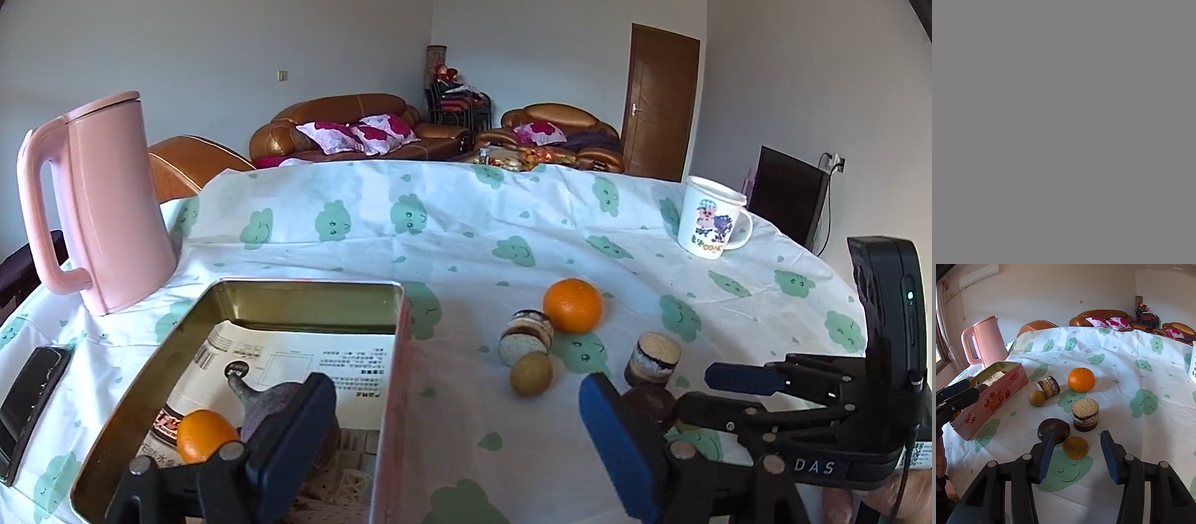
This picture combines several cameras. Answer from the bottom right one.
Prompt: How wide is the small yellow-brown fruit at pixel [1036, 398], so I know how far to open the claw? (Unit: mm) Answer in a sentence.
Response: I'd estimate 28 millimetres.

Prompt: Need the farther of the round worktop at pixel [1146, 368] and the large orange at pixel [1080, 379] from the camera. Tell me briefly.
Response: The round worktop, by depth.

